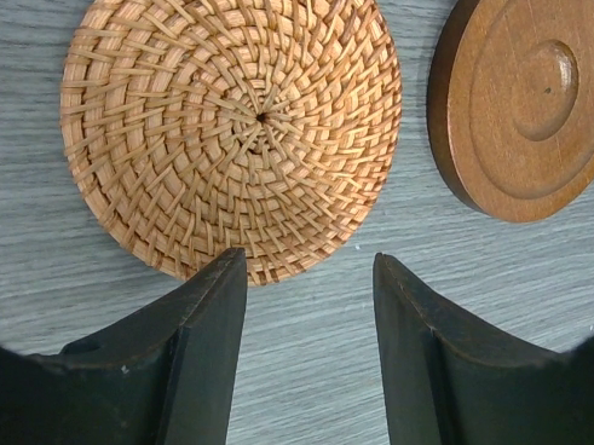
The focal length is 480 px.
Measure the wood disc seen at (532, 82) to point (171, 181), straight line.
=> Around 0.148 m, point to point.
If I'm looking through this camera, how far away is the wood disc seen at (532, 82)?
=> 0.187 m.
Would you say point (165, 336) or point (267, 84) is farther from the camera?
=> Point (267, 84).
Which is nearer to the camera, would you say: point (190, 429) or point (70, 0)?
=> Point (190, 429) is nearer.
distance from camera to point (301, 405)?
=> I'd say 0.192 m.
